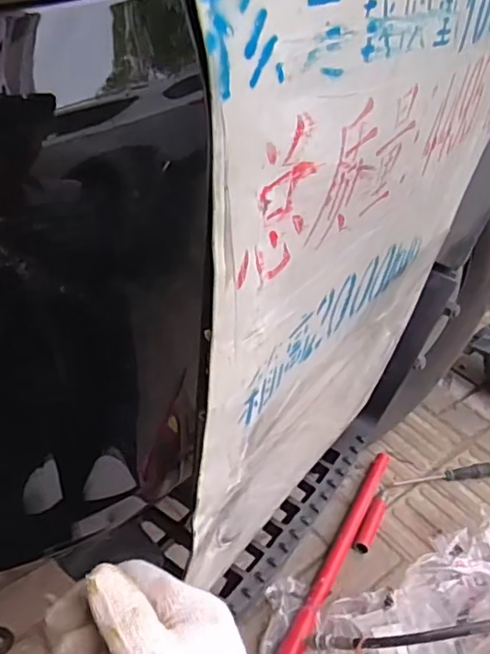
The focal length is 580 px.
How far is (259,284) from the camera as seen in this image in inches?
11.08

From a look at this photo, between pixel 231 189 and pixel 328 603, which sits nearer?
pixel 231 189

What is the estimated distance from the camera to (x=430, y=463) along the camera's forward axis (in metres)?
1.289

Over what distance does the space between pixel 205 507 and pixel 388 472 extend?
975 mm

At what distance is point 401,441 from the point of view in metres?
1.328

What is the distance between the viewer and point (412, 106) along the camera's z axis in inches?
13.80

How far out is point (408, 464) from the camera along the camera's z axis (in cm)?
128.3

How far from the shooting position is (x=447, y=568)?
37.69 inches

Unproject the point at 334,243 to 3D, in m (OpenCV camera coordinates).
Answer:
(0.055, -0.051, 0.351)

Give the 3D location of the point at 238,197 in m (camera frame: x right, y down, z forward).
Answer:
(-0.003, -0.054, 0.239)

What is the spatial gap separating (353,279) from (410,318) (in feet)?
0.855

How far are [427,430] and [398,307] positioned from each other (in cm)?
84.2

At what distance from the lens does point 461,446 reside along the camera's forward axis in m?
1.348

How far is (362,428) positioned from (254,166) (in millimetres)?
525

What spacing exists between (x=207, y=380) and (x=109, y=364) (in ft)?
0.231

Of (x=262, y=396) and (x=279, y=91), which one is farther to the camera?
(x=262, y=396)

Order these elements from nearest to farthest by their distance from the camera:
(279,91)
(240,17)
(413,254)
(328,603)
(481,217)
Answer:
(240,17) < (279,91) < (413,254) < (481,217) < (328,603)

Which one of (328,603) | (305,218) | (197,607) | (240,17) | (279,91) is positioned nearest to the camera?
(240,17)

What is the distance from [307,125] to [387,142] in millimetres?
101

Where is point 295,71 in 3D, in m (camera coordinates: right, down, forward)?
(0.021, -0.105, 0.238)

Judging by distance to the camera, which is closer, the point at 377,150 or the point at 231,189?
the point at 231,189

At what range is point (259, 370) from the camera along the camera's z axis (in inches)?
12.95

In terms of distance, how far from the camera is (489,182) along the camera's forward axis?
656 mm
